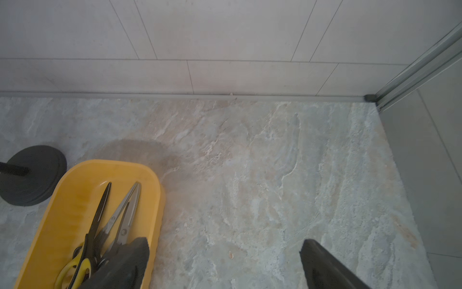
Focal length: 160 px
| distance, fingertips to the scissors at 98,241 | 30.6 centimetres |
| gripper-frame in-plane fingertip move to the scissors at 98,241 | Left 22.2 centimetres, then down 16.9 centimetres |
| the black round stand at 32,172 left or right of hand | Left |
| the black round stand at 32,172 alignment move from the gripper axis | Left 37.5 centimetres, then down 8.3 centimetres |
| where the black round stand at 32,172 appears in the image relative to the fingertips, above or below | Above |
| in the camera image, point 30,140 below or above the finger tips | Above |
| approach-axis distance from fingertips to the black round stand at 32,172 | 20.1 centimetres |
